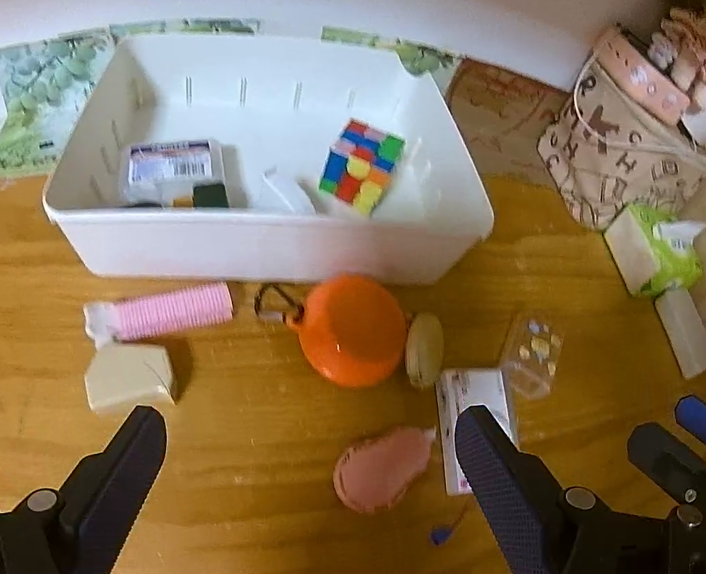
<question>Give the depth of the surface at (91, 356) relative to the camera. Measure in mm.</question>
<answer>Maybe 251mm.</answer>
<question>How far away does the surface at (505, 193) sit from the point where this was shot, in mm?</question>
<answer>Close to 448mm.</answer>
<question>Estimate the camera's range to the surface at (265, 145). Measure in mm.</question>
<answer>392mm, roughly.</answer>
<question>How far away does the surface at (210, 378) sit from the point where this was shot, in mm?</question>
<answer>About 268mm.</answer>
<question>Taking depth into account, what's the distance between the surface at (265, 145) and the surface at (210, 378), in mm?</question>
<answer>Estimated: 234mm.</answer>
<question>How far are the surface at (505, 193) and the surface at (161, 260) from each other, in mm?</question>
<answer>Approximately 361mm.</answer>
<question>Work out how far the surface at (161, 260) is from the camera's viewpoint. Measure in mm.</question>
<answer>271mm from the camera.</answer>
